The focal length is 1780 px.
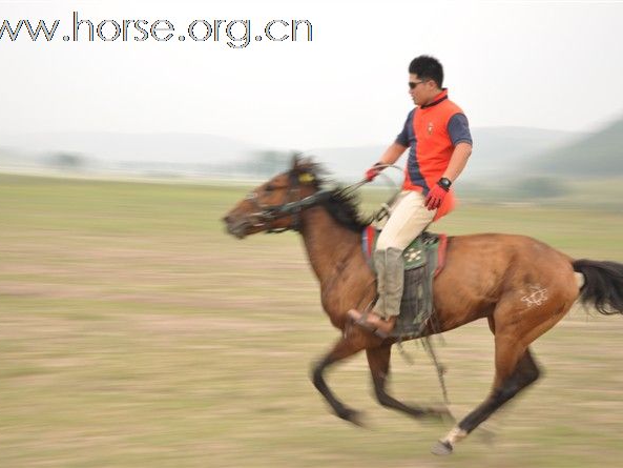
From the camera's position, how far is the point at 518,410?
48.4ft

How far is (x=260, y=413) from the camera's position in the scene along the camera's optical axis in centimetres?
1420

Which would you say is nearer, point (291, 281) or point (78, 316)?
point (78, 316)

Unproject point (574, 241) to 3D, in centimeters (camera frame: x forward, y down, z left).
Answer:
(4413, 18, -652)

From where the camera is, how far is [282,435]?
13.1 m

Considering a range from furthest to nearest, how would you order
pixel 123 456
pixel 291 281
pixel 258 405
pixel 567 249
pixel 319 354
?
pixel 567 249, pixel 291 281, pixel 319 354, pixel 258 405, pixel 123 456

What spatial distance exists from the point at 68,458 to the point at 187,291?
1437cm

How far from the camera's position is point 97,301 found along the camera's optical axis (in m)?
24.0

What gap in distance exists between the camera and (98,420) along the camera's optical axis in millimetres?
13679

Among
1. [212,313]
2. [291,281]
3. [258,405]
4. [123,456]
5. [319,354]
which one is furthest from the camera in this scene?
[291,281]

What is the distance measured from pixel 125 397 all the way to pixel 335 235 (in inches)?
117

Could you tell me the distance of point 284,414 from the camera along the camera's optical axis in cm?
1419

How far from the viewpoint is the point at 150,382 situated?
16009 millimetres

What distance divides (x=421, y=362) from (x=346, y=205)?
532 centimetres

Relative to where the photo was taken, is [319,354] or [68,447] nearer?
[68,447]

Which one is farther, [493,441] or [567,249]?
[567,249]

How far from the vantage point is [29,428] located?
13.2 meters

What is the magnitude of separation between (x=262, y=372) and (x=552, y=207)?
6201 centimetres

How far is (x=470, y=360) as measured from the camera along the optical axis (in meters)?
18.5

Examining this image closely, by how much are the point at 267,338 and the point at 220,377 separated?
3.62 metres

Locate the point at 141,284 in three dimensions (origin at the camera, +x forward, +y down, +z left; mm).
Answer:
(27393, 778, 2624)

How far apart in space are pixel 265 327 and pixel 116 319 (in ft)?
6.25

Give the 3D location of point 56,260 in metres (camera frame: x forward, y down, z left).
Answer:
(31.43, 0.46, 4.52)
